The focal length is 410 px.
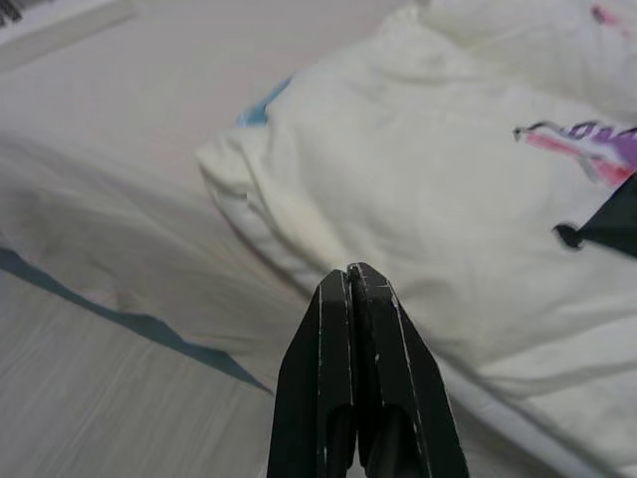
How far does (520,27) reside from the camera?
326mm

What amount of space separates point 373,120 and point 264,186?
0.09 metres

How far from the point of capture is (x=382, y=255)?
0.22 metres

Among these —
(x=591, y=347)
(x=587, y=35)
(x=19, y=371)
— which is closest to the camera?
(x=591, y=347)

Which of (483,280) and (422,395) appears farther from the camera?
(483,280)

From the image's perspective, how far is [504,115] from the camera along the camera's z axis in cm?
27.8

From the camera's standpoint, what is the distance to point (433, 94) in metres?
0.28

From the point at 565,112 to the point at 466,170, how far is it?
101 millimetres

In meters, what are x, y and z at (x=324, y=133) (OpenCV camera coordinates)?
(0.001, -0.062, 0.240)

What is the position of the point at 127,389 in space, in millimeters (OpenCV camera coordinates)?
(-326, 249, 682)

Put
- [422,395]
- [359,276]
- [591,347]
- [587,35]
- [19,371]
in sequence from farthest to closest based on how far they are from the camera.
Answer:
[19,371] → [587,35] → [591,347] → [359,276] → [422,395]

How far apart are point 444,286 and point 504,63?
198 millimetres

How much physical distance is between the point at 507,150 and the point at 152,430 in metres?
0.65

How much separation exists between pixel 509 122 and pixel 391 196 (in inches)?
4.26

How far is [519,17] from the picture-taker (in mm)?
332

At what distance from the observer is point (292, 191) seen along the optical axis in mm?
229

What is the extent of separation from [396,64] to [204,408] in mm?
595

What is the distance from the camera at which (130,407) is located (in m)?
0.67

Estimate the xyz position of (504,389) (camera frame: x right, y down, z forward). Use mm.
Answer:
(90, 74, 204)

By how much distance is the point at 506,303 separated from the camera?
0.21m

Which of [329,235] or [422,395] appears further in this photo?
[329,235]

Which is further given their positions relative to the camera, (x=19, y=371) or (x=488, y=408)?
(x=19, y=371)

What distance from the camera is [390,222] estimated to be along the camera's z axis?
0.23 m
